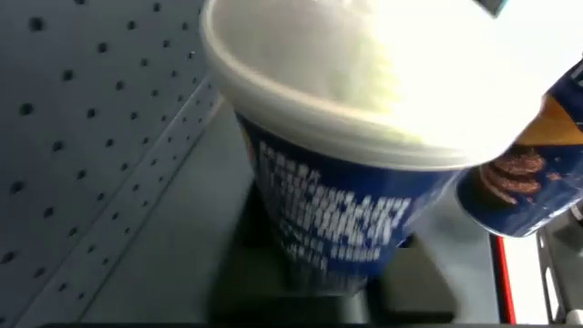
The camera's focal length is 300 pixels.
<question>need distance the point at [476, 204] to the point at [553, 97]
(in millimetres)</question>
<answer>91</answer>
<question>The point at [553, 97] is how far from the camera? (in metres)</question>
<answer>0.176</answer>
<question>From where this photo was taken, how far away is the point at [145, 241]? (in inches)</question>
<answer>9.0</answer>
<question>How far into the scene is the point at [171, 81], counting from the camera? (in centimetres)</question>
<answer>23.4</answer>
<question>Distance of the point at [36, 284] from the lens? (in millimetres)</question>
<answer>164</answer>
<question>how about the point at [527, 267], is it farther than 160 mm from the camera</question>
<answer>Yes</answer>
